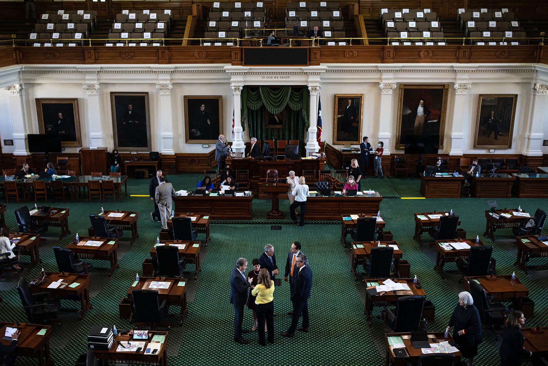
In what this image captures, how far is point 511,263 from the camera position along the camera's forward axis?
436 inches

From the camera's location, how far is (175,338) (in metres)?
8.28

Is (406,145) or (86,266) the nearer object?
(86,266)

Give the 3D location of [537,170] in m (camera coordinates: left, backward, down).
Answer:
(-9.20, -16.80, -0.45)

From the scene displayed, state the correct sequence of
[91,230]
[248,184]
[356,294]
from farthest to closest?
[248,184] > [91,230] > [356,294]

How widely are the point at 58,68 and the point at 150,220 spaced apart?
769cm

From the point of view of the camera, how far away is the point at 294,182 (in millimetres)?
13078

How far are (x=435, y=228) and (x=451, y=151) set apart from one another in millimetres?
7322

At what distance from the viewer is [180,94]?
18.0 m

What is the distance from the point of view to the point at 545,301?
946 centimetres

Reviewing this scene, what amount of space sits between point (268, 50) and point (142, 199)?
6.44m

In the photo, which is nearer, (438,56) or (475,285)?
(475,285)

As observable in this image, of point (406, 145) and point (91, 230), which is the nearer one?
point (91, 230)

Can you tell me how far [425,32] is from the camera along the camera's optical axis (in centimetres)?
1850

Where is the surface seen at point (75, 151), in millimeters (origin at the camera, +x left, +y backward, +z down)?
(7603, -18484, -1198)

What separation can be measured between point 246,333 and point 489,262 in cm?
508

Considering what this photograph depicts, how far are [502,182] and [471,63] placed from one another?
4444 millimetres

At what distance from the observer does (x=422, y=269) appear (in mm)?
10852

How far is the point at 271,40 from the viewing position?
16578 mm

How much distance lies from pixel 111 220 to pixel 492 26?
53.1 ft

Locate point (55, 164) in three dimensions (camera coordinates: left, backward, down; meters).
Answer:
(8.22, -18.12, -0.70)

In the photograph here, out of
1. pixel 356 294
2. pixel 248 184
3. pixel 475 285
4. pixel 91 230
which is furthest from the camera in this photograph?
pixel 248 184

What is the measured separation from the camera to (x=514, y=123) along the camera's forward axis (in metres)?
17.9
